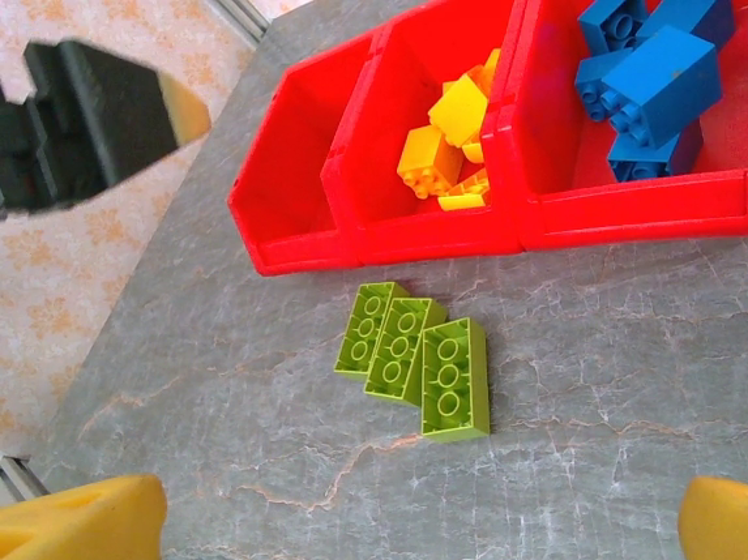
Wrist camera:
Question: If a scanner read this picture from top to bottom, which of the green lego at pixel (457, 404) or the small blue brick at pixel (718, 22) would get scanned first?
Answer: the small blue brick

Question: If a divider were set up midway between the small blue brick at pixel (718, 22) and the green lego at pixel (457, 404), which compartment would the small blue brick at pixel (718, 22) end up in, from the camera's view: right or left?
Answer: right

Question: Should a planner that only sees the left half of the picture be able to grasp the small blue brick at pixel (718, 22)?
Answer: no

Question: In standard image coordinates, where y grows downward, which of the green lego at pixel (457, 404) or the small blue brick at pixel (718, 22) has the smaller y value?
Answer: the small blue brick

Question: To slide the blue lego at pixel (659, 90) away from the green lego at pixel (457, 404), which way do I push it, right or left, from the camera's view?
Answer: right

